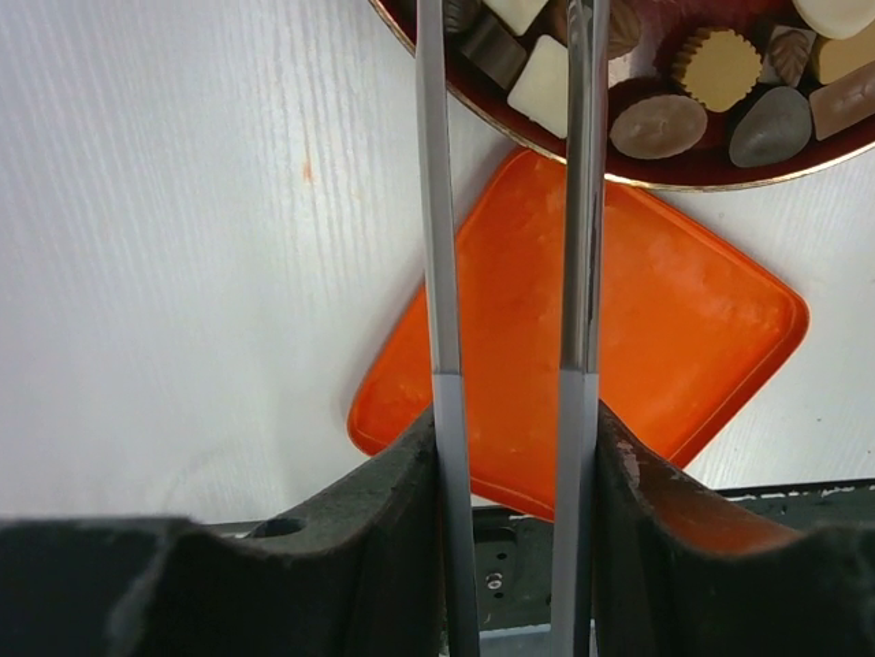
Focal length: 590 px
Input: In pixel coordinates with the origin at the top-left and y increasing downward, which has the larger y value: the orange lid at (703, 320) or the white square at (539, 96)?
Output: the orange lid
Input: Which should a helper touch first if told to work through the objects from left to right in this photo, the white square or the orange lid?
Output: the white square
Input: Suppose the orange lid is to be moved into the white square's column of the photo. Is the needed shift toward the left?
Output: yes
